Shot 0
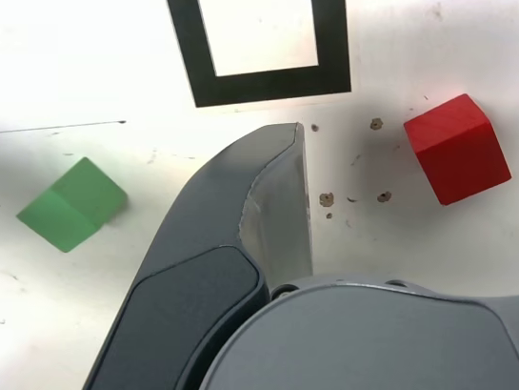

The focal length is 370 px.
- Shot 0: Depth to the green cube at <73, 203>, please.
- 9.2 inches
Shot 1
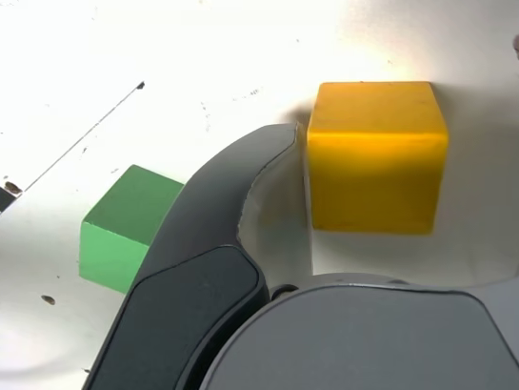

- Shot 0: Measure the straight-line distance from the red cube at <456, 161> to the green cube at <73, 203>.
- 9.0 inches
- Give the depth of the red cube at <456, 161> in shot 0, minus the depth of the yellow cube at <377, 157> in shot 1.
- 3.4 inches
